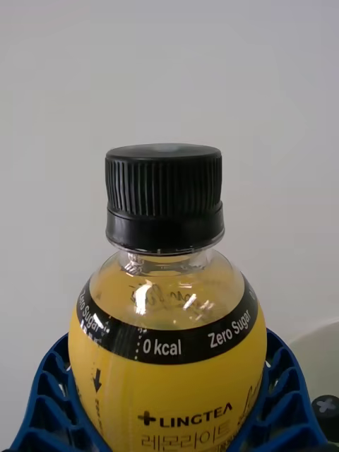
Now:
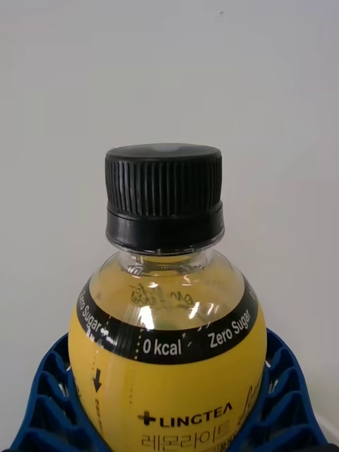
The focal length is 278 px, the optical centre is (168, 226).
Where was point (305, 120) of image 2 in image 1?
out of view
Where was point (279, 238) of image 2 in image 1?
out of view
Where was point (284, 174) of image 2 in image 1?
out of view
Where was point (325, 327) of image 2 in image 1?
out of view
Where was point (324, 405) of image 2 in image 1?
out of view
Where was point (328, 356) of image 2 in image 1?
out of view
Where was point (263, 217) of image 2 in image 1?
out of view
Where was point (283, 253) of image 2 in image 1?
out of view
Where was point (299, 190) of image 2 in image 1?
out of view
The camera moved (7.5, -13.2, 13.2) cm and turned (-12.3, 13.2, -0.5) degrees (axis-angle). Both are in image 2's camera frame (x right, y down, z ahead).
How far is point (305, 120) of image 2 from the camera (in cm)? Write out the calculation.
In image 1: out of view, so can't triangulate
Depth: about 22.7 cm
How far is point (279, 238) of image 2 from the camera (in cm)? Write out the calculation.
In image 1: out of view, so can't triangulate
Depth: about 24.2 cm
